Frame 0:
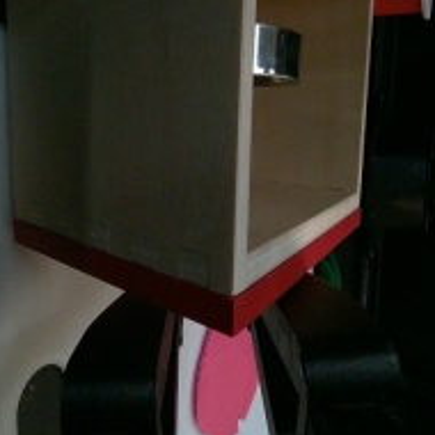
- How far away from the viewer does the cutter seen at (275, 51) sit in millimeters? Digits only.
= 100
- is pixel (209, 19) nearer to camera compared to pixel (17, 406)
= Yes
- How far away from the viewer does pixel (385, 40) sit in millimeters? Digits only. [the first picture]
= 619
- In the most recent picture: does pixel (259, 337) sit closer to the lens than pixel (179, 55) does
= No
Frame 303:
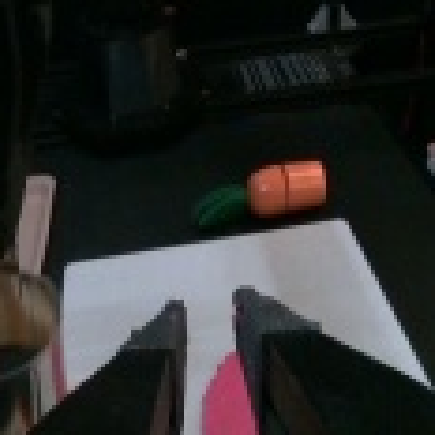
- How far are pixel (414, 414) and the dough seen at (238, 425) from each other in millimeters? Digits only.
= 286
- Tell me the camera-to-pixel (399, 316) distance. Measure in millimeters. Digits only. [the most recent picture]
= 446
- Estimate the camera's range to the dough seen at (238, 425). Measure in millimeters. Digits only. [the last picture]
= 360
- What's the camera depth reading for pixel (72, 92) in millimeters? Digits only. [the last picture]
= 675
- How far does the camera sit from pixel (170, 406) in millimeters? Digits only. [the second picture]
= 116
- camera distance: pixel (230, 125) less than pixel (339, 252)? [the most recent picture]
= No
